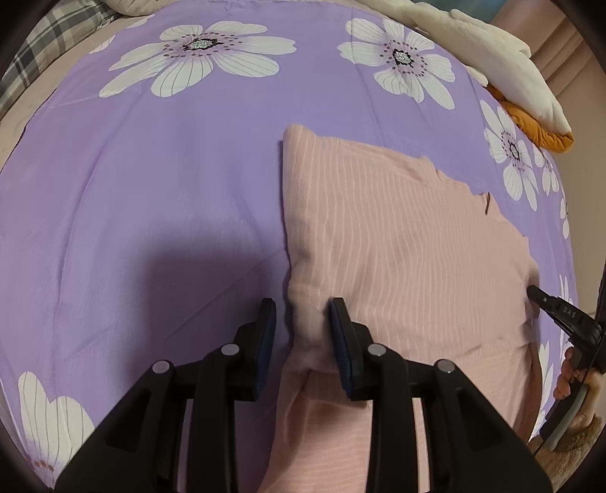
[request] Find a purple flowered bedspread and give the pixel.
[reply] (170, 190)
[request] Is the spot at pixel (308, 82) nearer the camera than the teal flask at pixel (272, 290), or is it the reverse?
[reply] I can't answer that: there isn't a teal flask in the photo.
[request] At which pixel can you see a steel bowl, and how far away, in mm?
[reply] I can't find the steel bowl in this picture.
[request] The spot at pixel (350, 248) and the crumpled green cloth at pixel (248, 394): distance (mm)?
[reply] I can't see the crumpled green cloth here.
